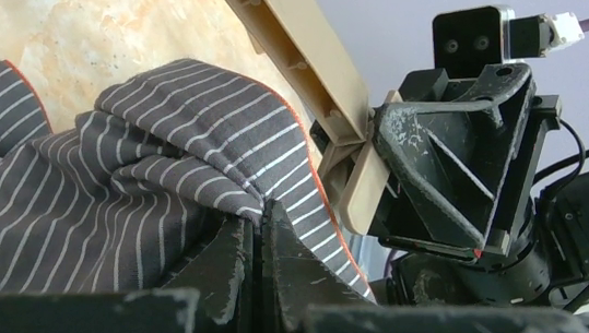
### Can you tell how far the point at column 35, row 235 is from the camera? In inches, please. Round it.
Roughly 6 inches

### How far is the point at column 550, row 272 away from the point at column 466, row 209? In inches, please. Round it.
Roughly 5 inches

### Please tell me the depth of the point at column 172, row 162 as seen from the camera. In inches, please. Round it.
Roughly 5 inches

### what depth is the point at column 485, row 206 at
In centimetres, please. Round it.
Roughly 21 centimetres

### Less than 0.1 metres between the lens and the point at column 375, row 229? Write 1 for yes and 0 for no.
0

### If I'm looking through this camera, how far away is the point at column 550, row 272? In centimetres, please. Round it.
Roughly 30 centimetres

